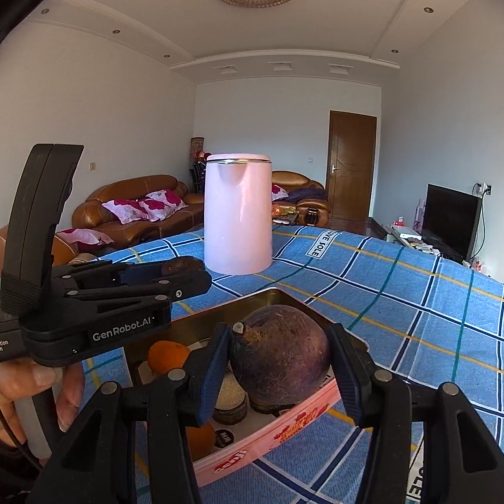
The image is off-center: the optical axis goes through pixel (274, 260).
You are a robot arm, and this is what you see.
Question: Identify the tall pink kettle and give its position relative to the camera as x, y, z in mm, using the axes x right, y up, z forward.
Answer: (-63, 140, 369)

